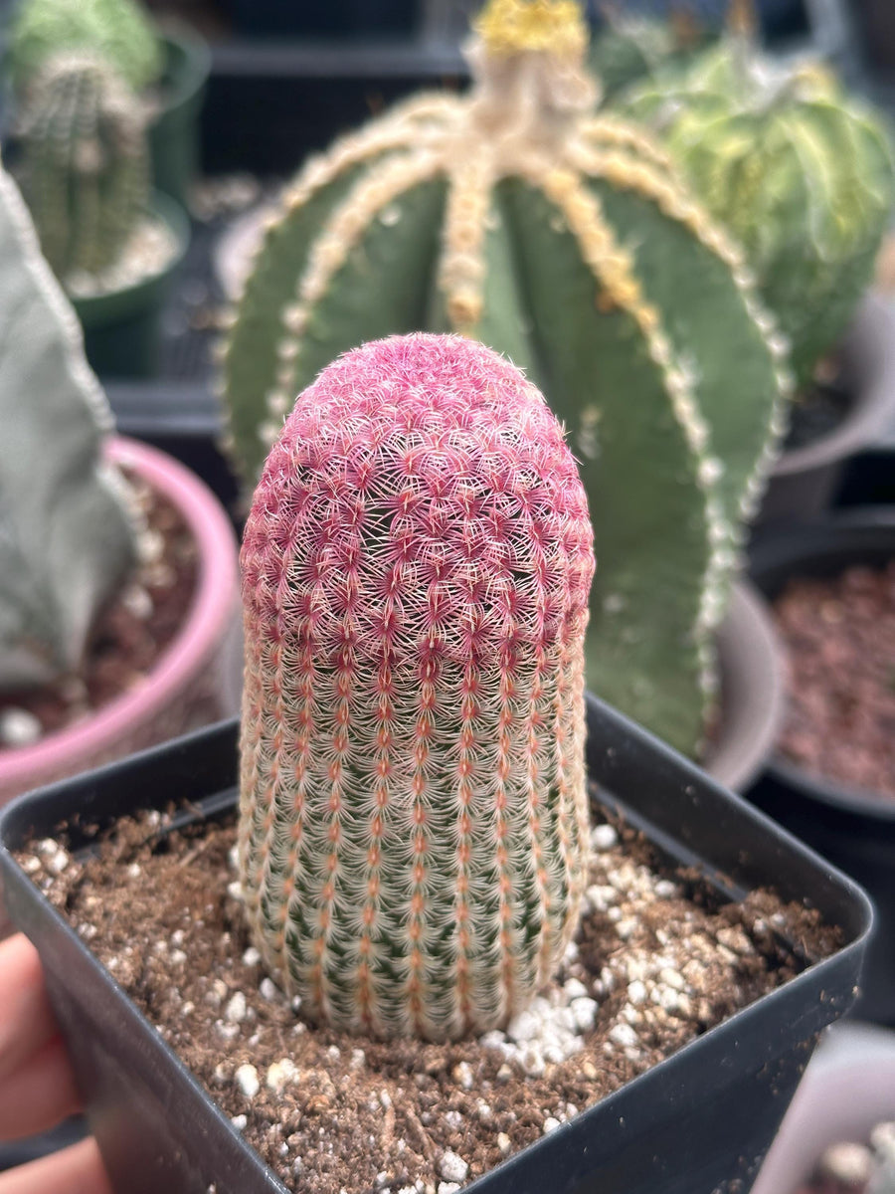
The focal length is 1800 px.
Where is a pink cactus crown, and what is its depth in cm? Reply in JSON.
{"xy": [419, 513], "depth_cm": 25.3}
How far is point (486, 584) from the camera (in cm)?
25.6
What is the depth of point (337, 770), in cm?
27.3
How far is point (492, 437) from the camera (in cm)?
25.7
